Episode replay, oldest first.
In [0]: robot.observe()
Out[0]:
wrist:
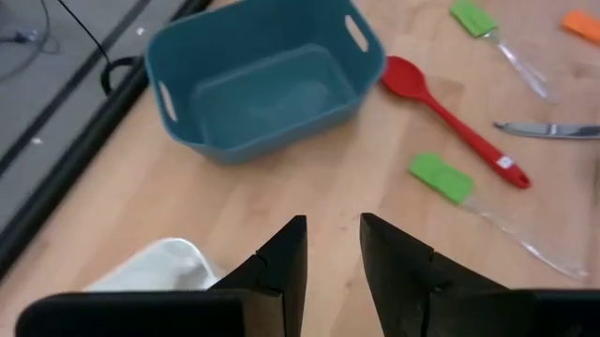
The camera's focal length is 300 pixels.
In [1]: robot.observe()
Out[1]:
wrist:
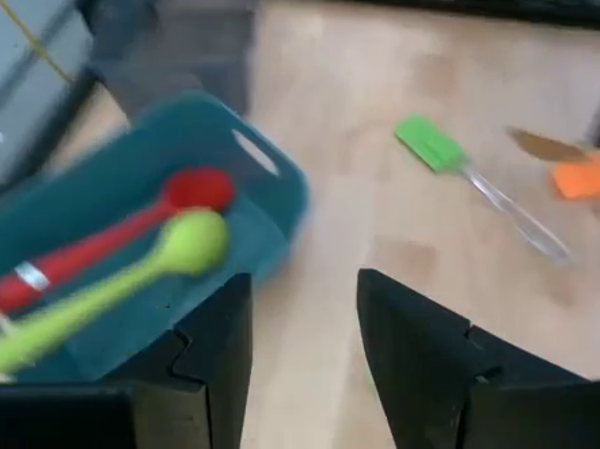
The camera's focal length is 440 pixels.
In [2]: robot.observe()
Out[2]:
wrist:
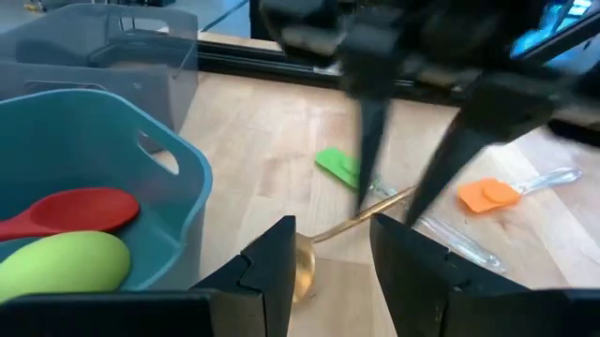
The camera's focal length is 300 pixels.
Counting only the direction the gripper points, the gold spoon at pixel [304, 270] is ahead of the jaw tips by 5.9 cm.
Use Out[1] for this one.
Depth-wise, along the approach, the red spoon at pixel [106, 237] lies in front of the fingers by 19.0 cm.
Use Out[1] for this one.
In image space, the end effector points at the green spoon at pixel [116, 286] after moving down.
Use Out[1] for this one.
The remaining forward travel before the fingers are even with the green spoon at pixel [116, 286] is 13.8 cm.
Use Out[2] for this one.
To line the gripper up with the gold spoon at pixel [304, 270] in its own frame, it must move 6.6 cm down.
